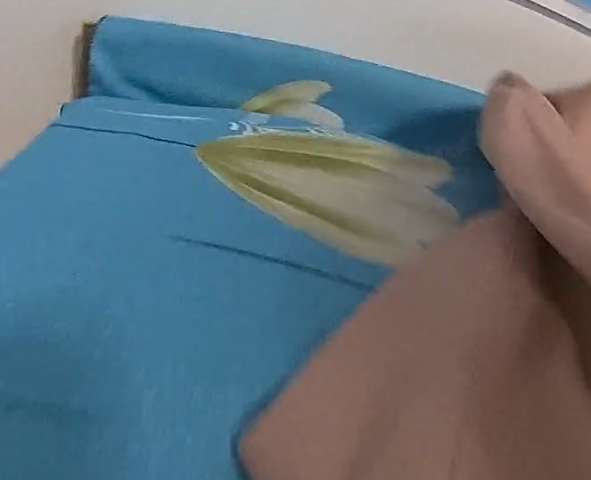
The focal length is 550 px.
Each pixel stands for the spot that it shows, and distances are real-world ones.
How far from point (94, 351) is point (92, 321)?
0.55 inches

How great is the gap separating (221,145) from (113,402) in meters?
0.199

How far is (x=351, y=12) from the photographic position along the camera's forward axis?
374mm

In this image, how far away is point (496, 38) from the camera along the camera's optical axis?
37.8cm

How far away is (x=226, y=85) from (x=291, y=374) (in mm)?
263

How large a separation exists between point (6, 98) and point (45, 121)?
0.134ft

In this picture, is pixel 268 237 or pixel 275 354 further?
pixel 268 237

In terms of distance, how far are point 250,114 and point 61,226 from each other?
0.618 feet

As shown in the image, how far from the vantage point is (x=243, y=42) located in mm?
378

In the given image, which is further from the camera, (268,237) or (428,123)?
(428,123)

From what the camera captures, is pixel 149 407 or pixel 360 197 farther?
pixel 360 197

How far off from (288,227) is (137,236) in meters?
0.070

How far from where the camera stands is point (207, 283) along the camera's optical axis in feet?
0.693

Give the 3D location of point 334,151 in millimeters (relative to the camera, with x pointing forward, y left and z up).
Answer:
(339, -24, 56)

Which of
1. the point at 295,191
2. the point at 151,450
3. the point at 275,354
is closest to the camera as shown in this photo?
the point at 151,450

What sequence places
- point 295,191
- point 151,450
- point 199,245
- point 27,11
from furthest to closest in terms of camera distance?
1. point 27,11
2. point 295,191
3. point 199,245
4. point 151,450

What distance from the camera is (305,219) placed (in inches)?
10.44

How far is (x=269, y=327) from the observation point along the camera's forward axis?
0.650ft

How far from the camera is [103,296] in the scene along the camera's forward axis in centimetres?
19.1

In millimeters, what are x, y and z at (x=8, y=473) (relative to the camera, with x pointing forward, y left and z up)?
(122, 79, -59)

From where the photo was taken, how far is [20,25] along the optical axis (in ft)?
1.177

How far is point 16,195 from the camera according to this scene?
0.238m

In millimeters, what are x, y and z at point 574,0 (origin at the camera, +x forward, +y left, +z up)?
(353, -207, 197)
